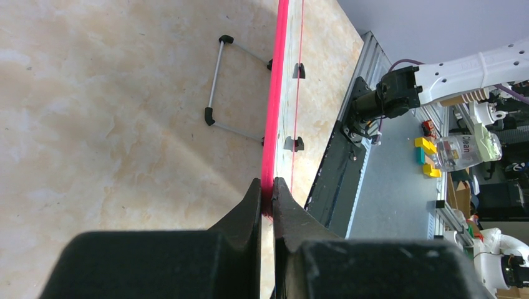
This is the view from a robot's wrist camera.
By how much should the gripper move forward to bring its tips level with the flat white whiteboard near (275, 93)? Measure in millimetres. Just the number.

32

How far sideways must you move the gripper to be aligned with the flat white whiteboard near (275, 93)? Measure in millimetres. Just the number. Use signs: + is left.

-3

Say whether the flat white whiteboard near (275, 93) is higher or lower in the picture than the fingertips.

higher

